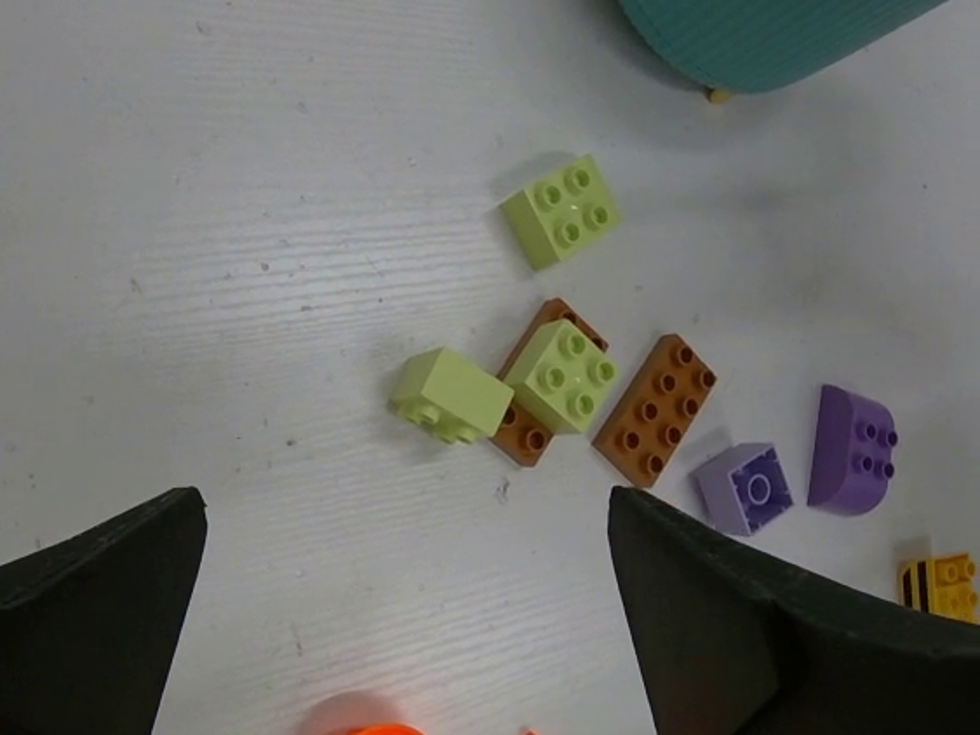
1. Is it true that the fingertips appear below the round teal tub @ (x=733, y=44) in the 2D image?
Yes.
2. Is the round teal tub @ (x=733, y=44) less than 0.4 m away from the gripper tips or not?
Yes.
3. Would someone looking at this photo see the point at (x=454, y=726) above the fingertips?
No.
